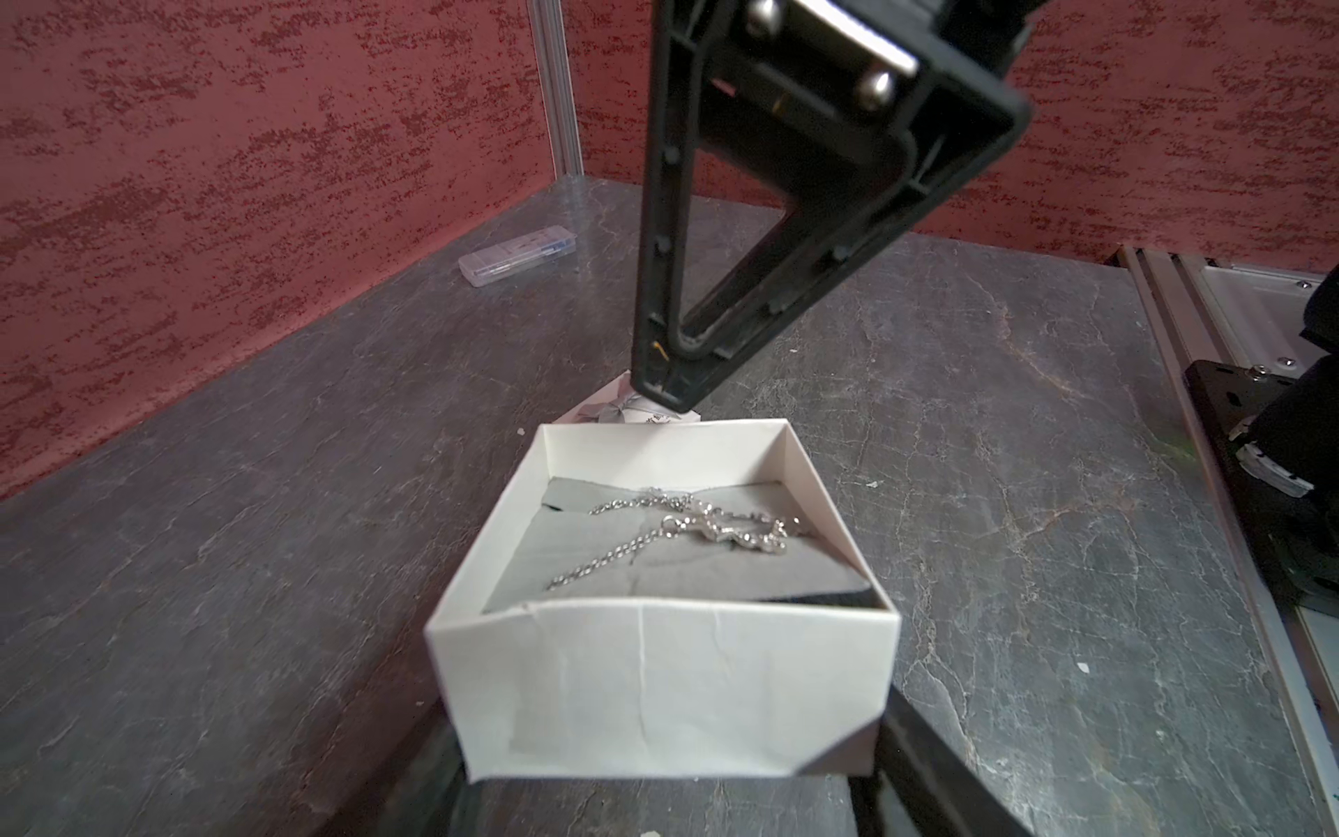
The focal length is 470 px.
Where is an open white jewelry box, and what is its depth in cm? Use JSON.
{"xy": [653, 689], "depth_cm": 7.2}
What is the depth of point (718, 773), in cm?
7.6
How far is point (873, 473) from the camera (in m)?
0.31
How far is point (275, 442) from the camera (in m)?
0.35
